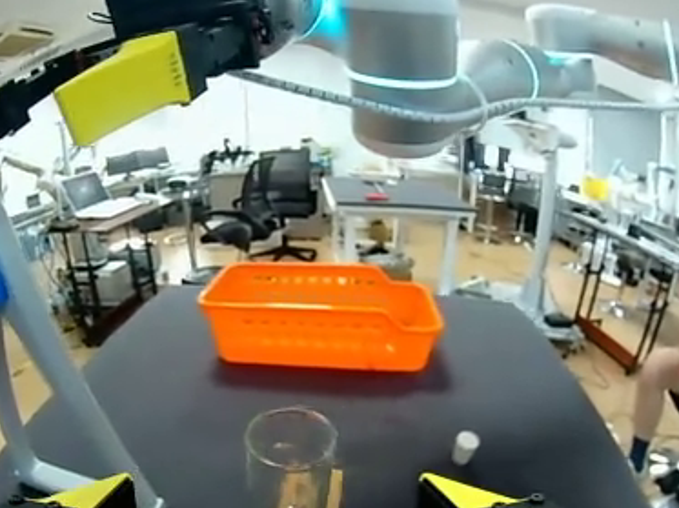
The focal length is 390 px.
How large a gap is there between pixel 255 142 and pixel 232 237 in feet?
11.026

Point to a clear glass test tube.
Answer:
(290, 505)

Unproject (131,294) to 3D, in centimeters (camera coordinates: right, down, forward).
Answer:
(-140.9, 23.2, 236.8)

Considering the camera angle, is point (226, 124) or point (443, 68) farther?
point (226, 124)

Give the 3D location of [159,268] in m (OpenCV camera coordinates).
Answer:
(-1.384, 0.075, 2.775)

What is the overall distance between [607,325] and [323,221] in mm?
2763

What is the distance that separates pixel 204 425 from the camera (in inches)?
13.70

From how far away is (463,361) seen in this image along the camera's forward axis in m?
0.489

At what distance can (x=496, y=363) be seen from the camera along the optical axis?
48.8 centimetres

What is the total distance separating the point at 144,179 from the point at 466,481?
5428 mm

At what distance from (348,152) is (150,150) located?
9.277 ft

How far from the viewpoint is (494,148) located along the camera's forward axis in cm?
502.3

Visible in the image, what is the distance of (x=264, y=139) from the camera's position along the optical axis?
5.118 m

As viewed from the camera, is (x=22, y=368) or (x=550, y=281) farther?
(x=550, y=281)

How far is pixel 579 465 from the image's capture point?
304 millimetres

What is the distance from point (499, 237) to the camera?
4.586 metres

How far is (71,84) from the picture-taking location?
0.081m

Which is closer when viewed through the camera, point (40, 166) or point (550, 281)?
point (40, 166)
